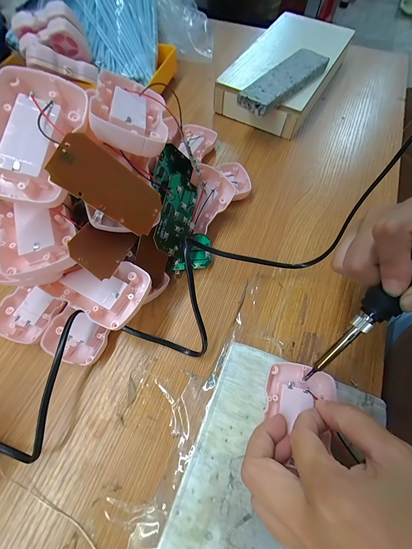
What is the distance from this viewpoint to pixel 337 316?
24.1cm

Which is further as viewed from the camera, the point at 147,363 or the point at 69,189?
the point at 147,363

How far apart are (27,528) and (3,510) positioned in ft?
0.08

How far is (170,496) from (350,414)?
0.466 ft

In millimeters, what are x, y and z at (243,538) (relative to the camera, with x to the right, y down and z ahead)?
(26, 183, 164)

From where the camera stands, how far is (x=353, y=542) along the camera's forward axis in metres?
0.10

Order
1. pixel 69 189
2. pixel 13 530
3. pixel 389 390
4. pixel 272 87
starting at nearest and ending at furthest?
pixel 69 189 < pixel 13 530 < pixel 389 390 < pixel 272 87

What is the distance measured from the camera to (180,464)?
0.18 metres

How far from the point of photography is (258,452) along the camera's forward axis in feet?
0.50

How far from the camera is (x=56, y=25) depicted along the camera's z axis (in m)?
0.31

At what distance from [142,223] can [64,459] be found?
0.645 ft

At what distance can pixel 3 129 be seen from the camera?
0.492 ft

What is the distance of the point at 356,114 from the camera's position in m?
0.39

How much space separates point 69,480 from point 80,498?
0.01 meters

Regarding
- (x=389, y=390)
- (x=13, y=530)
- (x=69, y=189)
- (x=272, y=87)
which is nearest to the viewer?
(x=69, y=189)

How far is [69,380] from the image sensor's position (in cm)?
21.2

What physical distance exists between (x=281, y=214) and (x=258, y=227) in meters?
0.04

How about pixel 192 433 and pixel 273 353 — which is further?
pixel 273 353

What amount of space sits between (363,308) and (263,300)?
0.307 ft

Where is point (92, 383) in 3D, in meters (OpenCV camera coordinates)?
(-0.102, 0.098, 0.212)

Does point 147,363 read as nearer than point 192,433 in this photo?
No

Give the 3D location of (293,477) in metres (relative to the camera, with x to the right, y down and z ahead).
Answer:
(0.050, 0.117, 0.137)

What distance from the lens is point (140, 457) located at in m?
0.19
